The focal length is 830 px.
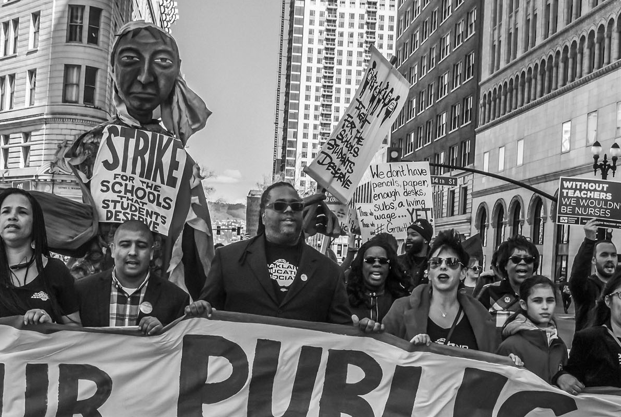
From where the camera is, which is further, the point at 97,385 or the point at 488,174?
the point at 488,174

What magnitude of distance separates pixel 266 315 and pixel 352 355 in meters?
0.53

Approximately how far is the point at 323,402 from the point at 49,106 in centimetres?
4788

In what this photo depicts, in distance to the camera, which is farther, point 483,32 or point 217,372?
point 483,32

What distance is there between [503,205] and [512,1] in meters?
12.8

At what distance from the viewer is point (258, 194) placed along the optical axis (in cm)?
1011

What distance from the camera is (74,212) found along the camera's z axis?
6.12 meters

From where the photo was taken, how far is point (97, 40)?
165ft

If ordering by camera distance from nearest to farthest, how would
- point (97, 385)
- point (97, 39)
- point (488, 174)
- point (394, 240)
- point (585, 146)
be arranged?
point (97, 385) < point (394, 240) < point (488, 174) < point (585, 146) < point (97, 39)

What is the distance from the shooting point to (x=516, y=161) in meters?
50.7

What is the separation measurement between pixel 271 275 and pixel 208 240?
4.45ft

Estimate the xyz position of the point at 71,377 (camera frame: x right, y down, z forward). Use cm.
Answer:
(-120, 85, 405)

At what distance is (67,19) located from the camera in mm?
49546

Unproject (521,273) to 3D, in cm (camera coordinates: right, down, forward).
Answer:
(170, 53, 695)

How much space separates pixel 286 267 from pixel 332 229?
4535 millimetres

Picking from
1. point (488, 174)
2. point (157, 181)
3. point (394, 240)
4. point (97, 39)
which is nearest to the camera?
point (157, 181)

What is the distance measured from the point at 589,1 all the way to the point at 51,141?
30497 millimetres

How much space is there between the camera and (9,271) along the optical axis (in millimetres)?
4340

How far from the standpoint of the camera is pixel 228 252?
4.77m

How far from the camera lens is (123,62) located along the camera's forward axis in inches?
240

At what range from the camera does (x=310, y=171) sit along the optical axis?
6511mm

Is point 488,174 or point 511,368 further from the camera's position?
point 488,174

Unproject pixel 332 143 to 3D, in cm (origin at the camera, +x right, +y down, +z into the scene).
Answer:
(17, -54, 711)
